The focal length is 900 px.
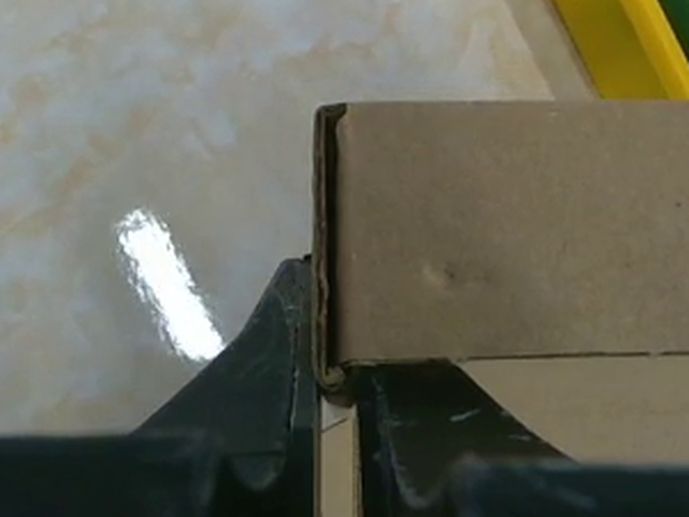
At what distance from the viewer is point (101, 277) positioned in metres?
0.33

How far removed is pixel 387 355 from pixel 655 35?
0.37 metres

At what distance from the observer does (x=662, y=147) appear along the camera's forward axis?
97 millimetres

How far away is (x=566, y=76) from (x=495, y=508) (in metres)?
0.47

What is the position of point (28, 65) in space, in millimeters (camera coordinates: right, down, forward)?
(-117, -71, 323)

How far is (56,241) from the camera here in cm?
32.1

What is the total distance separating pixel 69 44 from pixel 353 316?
27.5 centimetres

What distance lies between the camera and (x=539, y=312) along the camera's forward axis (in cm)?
9.2

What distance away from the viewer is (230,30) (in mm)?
369

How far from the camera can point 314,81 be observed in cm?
38.8

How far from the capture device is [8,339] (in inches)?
12.15

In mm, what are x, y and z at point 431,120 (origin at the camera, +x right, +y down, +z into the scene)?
(10, -15, 98)

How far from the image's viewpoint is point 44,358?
12.36 inches

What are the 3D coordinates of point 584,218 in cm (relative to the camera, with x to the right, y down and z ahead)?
(2.6, -0.4, 9.5)

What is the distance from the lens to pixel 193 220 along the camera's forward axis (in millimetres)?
350

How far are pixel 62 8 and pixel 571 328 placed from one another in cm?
29.2
